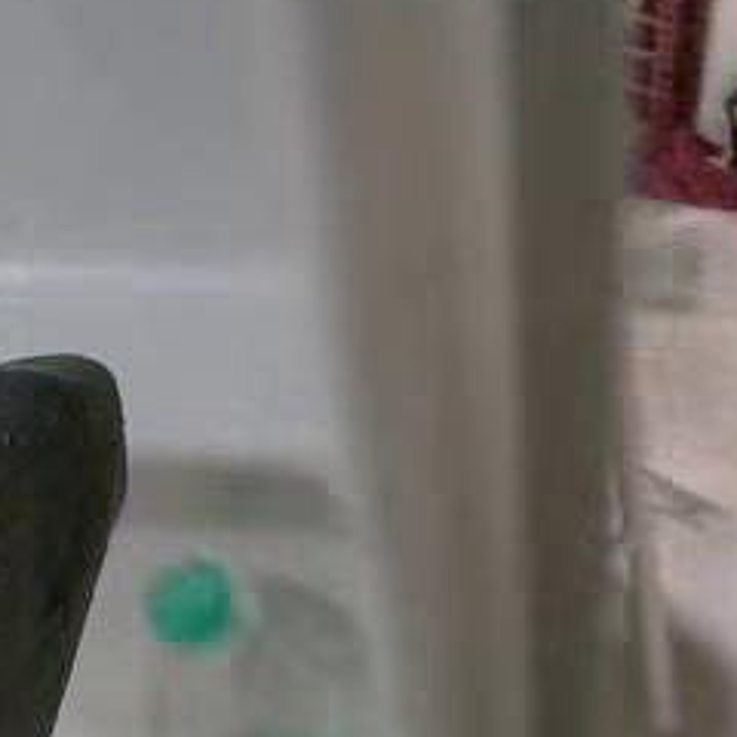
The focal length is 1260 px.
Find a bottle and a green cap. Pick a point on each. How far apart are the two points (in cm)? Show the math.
Bottle: at (259, 701), depth ≈ 50.2 cm
Green cap: at (191, 594), depth ≈ 46.1 cm
Offset in the image plane ≈ 5.5 cm
Depth offset = 50.2 − 46.1 = 4.1 cm
Total distance = √(offset in the image plane² + depth offset²) = √(5.5² + 4.1²) = 6.9 cm
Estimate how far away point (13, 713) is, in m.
0.073
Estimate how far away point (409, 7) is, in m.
0.271
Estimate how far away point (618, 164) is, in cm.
33.8
